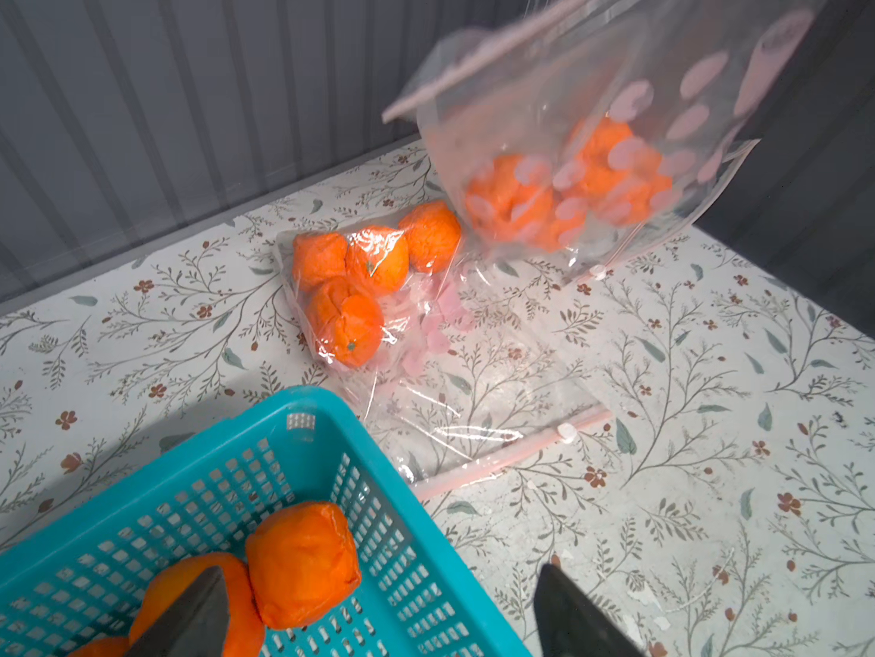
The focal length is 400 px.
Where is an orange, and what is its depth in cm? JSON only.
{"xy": [301, 547], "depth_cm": 23.9}
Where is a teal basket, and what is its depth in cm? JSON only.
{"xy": [416, 647], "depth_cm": 26.1}
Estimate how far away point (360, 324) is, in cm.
33.2
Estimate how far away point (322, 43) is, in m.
0.455
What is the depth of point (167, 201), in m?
0.458
